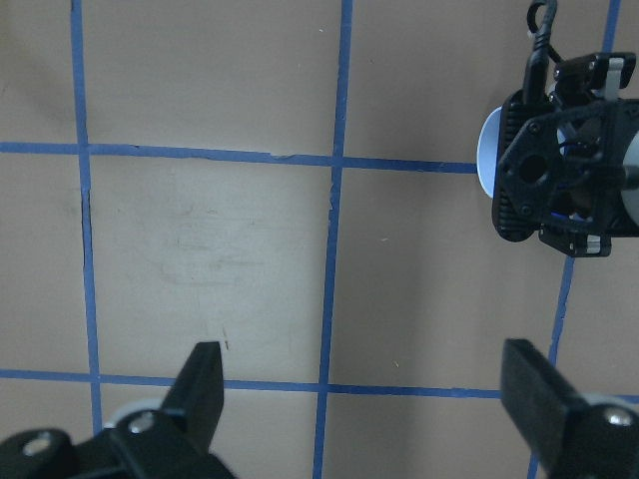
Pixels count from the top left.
The range from the camera to the spot at (262, 239) is 461 mm.
From where the picture was taken, the spot at (136, 42) is about 419 mm away.
The vector from the spot at (600, 166) to the spot at (262, 239) has a length of 303 mm.
Seen from the camera, of the spot at (499, 291) and the spot at (600, 166) the further one is the spot at (499, 291).
Measured from the camera, the spot at (457, 232) is 462 mm away.
